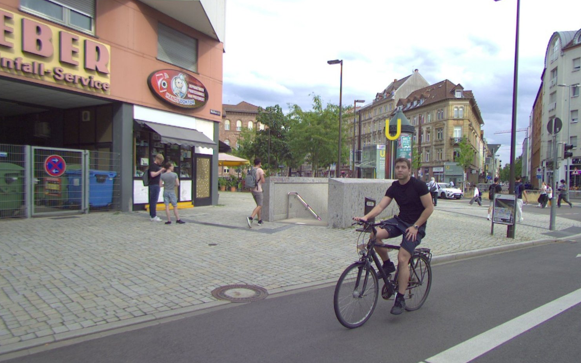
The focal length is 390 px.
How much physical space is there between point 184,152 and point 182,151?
0.40 feet

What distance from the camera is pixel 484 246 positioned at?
946cm

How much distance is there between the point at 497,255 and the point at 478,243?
2.94 ft

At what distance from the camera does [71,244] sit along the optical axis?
24.4 ft

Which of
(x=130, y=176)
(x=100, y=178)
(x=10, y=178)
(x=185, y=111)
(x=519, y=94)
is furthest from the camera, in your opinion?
(x=185, y=111)

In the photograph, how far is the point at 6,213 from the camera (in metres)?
10.1

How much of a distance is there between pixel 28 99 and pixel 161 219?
23.3ft

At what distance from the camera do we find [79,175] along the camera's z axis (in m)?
12.0

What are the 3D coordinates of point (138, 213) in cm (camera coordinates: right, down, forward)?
(-469, 97, 1200)

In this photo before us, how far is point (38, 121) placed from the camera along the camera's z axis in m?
15.1

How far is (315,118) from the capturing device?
28.3m

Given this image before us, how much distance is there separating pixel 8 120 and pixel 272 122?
22.7 meters

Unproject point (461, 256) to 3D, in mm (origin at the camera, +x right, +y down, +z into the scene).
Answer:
(3798, 1607, 8608)

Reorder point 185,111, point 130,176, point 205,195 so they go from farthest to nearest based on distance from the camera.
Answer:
point 205,195
point 185,111
point 130,176

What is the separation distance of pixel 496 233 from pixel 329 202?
16.6 feet

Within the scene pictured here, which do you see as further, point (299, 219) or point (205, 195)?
point (205, 195)

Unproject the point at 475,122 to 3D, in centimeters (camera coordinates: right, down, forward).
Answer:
(3706, -1129, 7795)

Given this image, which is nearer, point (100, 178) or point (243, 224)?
point (243, 224)

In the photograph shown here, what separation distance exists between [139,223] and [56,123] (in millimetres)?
7485

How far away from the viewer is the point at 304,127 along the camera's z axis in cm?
2669

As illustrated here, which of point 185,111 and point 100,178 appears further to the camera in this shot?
point 185,111

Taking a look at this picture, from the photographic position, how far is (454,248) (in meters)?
8.95

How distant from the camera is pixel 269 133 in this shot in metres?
38.1
